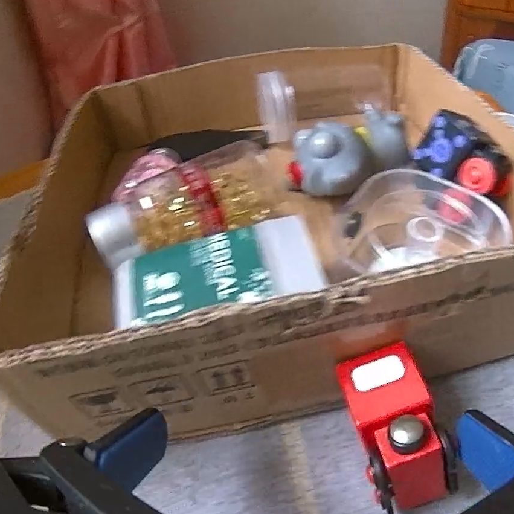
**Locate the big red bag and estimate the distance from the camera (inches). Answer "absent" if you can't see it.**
absent

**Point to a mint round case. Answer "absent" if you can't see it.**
absent

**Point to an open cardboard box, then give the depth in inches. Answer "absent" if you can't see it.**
[437, 318], 6.3 inches

